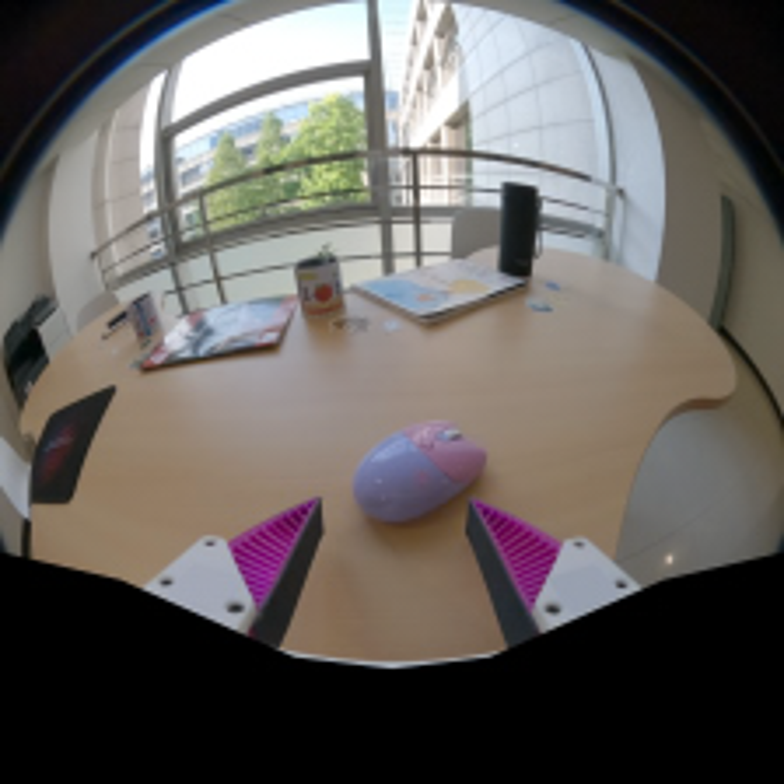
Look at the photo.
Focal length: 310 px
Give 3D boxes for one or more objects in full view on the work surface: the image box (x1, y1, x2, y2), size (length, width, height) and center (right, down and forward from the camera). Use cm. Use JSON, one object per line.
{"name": "purple pink computer mouse", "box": [354, 420, 486, 522], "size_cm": [9.1, 5.4, 4.0], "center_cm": [2.0, 5.8, 20.8]}

